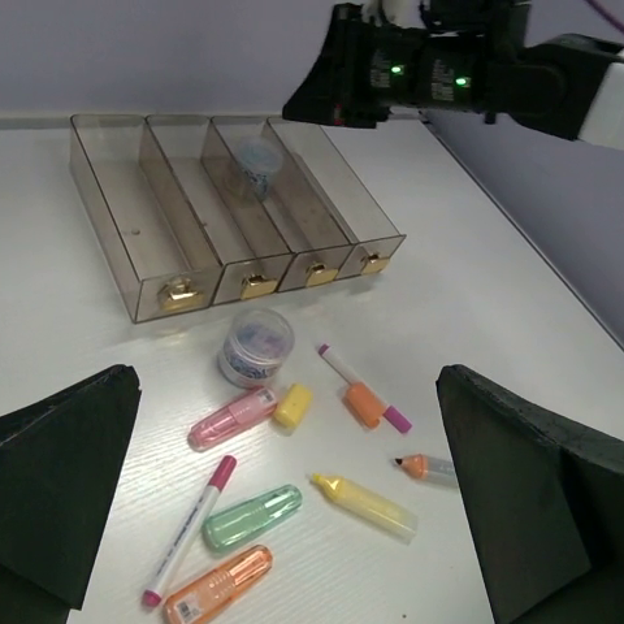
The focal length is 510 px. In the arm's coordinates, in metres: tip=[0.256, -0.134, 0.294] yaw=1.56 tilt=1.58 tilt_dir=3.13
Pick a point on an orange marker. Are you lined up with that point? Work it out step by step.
Orange marker: pixel (196, 603)
Going straight down, the gripper lands at: (160, 583)
Gap right in the picture ≈ 0.026 m
Gap up in the picture ≈ -0.011 m
Picture right, in the arm's axes = (cos(yaw), sin(yaw)) = (cos(1.56), sin(1.56)) = (0.011, 1.000)
Picture up, in the arm's axes = (-sin(yaw), cos(yaw)) = (-1.000, 0.011)
Move = gap right × picture right + gap up × picture up = 0.026 × (0.011, 1.000) + (-0.011) × (-1.000, 0.011) = (0.011, 0.026) m
Goal = tip + move = (0.256, -0.134) + (0.011, 0.026) = (0.267, -0.108) m
Distance to move = √(0.011² + 0.026²) = 0.028 m
Lined up (within 0.02 m)? 0.028 ≥ 0.02, so no
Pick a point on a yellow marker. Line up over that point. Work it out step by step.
Yellow marker: pixel (345, 493)
Going straight down, the gripper lands at: (160, 583)
Gap right in the picture ≈ 0.141 m
Gap up in the picture ≈ 0.081 m
Picture right, in the arm's axes = (cos(yaw), sin(yaw)) = (cos(1.56), sin(1.56)) = (0.011, 1.000)
Picture up, in the arm's axes = (-sin(yaw), cos(yaw)) = (-1.000, 0.011)
Move = gap right × picture right + gap up × picture up = 0.141 × (0.011, 1.000) + 0.081 × (-1.000, 0.011) = (-0.079, 0.142) m
Goal = tip + move = (0.256, -0.134) + (-0.079, 0.142) = (0.177, 0.008) m
Distance to move = √((-0.079)² + 0.142²) = 0.162 m
Lined up to begin with (within 0.02 m)? 0.162 ≥ 0.02, so no
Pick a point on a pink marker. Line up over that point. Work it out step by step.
Pink marker: pixel (191, 525)
Going straight down, the gripper lands at: (160, 583)
Gap right in the picture ≈ 0.017 m
Gap up in the picture ≈ 0.041 m
Picture right, in the arm's axes = (cos(yaw), sin(yaw)) = (cos(1.56), sin(1.56)) = (0.011, 1.000)
Picture up, in the arm's axes = (-sin(yaw), cos(yaw)) = (-1.000, 0.011)
Move = gap right × picture right + gap up × picture up = 0.017 × (0.011, 1.000) + 0.041 × (-1.000, 0.011) = (-0.041, 0.017) m
Goal = tip + move = (0.256, -0.134) + (-0.041, 0.017) = (0.215, -0.117) m
Distance to move = √((-0.041)² + 0.017²) = 0.044 m
Lined up to begin with (within 0.02 m)? 0.044 ≥ 0.02, so no
